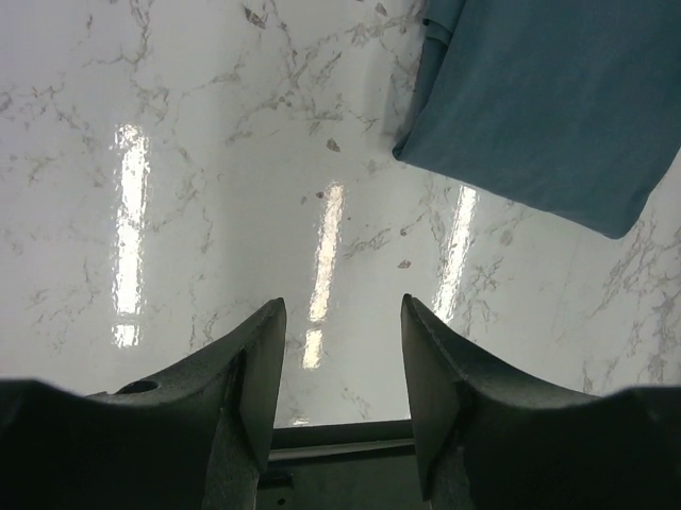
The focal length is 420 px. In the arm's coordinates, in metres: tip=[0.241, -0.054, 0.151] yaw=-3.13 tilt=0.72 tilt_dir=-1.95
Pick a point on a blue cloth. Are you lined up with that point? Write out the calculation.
Blue cloth: at (547, 105)
Going straight down, the gripper lands at: (278, 239)
Error right in the picture ≈ 0.192 m
Error up in the picture ≈ 0.090 m
Picture right, in the arm's axes = (cos(yaw), sin(yaw)) = (cos(-3.13), sin(-3.13)) = (-1.000, -0.012)
Picture up, in the arm's axes = (-sin(yaw), cos(yaw)) = (0.012, -1.000)
Move = error right · picture right + error up · picture up = 0.192 · (-1.000, -0.012) + 0.090 · (0.012, -1.000) = (-0.191, -0.092) m
Target = tip + move = (0.241, -0.054) + (-0.191, -0.092) = (0.050, -0.146) m
Distance to move = √((-0.191)² + (-0.092)²) = 0.212 m
Lined up (within 0.02 m)? 0.212 ≥ 0.02, so no
